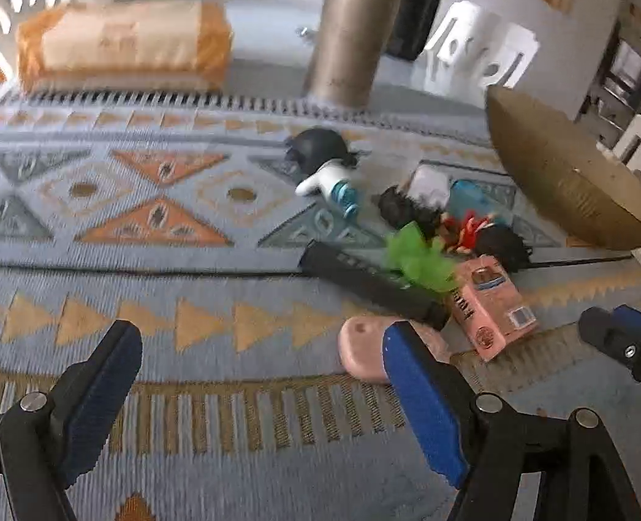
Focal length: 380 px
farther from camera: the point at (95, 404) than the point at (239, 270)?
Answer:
No.
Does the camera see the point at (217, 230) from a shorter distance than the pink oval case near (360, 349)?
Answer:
No.
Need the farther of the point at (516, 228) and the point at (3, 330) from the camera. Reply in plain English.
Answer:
Of the point at (516, 228) and the point at (3, 330), the one sitting further away is the point at (516, 228).
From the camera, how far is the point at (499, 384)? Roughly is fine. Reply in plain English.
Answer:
The distance between the lens and the point at (499, 384) is 183 millimeters.
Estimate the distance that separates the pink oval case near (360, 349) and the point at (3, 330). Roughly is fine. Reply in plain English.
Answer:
The distance from the pink oval case near (360, 349) to the point at (3, 330) is 160 millimeters.
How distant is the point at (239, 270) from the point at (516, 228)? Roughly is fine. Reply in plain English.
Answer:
The straight-line distance between the point at (516, 228) and the point at (239, 270) is 245 millimeters.
